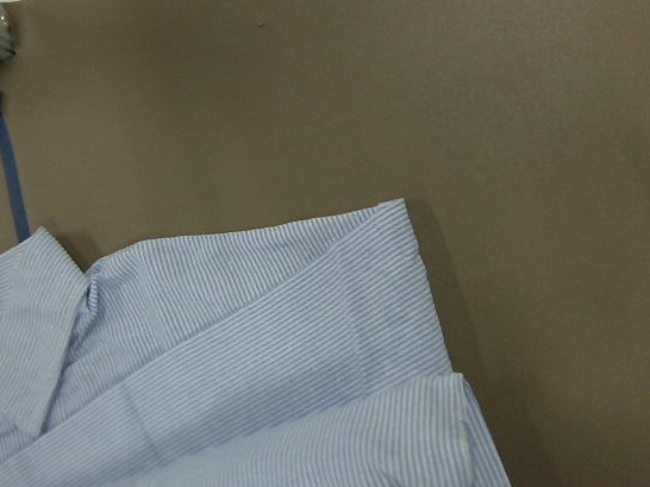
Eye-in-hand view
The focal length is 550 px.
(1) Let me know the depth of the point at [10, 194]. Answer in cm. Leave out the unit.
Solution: 35.4
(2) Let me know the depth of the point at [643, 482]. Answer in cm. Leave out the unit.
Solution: 23.8
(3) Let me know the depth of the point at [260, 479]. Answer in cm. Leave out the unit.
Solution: 23.6
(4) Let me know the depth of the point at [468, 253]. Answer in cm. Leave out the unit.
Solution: 26.5
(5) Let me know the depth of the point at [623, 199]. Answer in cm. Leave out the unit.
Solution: 24.5
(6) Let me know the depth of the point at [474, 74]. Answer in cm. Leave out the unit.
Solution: 26.9
